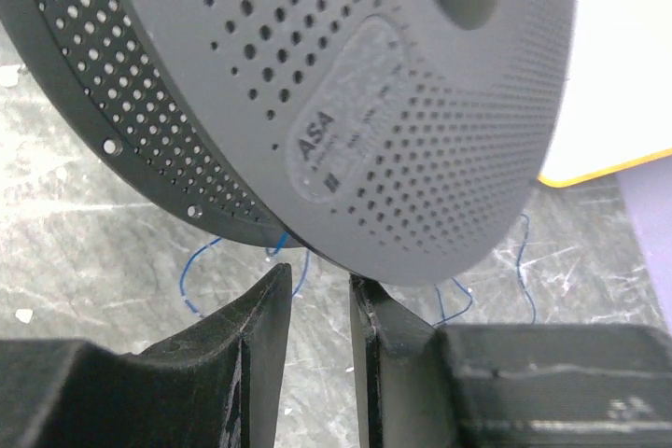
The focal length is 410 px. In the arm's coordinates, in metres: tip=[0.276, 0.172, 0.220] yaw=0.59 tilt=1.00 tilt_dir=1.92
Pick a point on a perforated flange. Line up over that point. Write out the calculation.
Perforated flange: at (91, 65)
Spot straight below the gripper: (321, 272)
Error right in the picture ~ -0.071 m
Error up in the picture ~ 0.055 m
Picture right, in the arm's axes = (cos(yaw), sin(yaw)) = (cos(0.59), sin(0.59)) = (0.831, 0.556)
Picture up, in the arm's axes = (-sin(yaw), cos(yaw)) = (-0.556, 0.831)
Move = error right * picture right + error up * picture up = -0.071 * (0.831, 0.556) + 0.055 * (-0.556, 0.831) = (-0.090, 0.006) m
New position = tip + move = (0.276, 0.172) + (-0.090, 0.006) = (0.186, 0.178) m
Length of the move = sqrt((-0.090)**2 + 0.006**2) = 0.090 m
Lined up before the move (within 0.02 m)? 0.090 >= 0.02, so no
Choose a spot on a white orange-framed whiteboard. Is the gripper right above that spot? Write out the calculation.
White orange-framed whiteboard: at (644, 97)
Spot straight below the gripper: (321, 272)
Error right in the picture ~ 0.350 m
Error up in the picture ~ 0.157 m
Picture right, in the arm's axes = (cos(yaw), sin(yaw)) = (cos(0.59), sin(0.59)) = (0.831, 0.556)
Picture up, in the arm's axes = (-sin(yaw), cos(yaw)) = (-0.556, 0.831)
Move = error right * picture right + error up * picture up = 0.350 * (0.831, 0.556) + 0.157 * (-0.556, 0.831) = (0.204, 0.325) m
New position = tip + move = (0.276, 0.172) + (0.204, 0.325) = (0.480, 0.497) m
Length of the move = sqrt(0.204**2 + 0.325**2) = 0.384 m
Lined up (within 0.02 m)? 0.384 >= 0.02, so no
